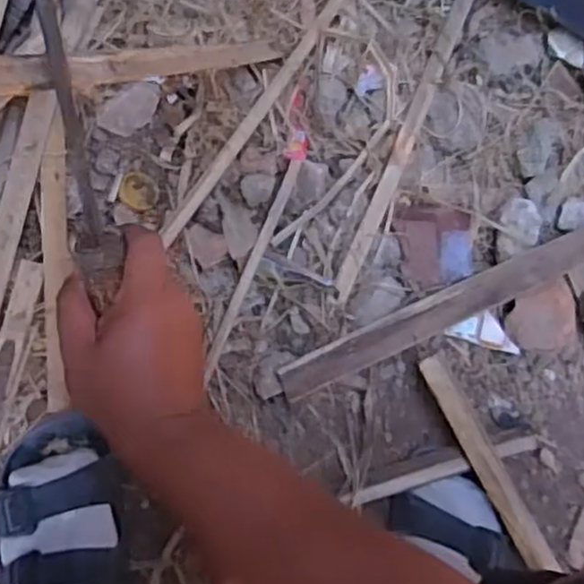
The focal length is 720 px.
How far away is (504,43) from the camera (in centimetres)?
70.9

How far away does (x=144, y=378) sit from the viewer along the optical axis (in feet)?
1.354

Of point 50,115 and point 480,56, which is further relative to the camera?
point 480,56

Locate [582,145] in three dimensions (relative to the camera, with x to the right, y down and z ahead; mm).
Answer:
(286, -147, 717)

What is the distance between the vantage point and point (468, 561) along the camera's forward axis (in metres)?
0.652

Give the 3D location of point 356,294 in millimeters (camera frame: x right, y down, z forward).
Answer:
(59, 0, 680)

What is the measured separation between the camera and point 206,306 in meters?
0.669

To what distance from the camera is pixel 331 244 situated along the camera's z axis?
68.8cm

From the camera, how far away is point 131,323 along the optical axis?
0.415 metres

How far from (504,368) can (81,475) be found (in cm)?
40.2

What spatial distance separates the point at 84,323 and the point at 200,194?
280 mm

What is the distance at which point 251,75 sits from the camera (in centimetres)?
68.0

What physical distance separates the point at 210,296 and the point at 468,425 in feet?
0.857

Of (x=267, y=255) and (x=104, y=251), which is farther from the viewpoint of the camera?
(x=267, y=255)

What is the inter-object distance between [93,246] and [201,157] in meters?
0.288

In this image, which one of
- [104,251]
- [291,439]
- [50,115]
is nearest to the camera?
[104,251]

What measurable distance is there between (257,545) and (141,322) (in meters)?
0.136

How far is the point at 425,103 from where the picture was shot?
702mm

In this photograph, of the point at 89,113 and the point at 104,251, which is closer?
the point at 104,251

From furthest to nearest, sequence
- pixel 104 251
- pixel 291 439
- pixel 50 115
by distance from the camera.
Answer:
pixel 291 439, pixel 50 115, pixel 104 251

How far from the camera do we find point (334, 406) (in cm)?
70.0

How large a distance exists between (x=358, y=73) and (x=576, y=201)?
248 millimetres

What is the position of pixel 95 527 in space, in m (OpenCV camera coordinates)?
(-0.169, 0.198, 0.627)
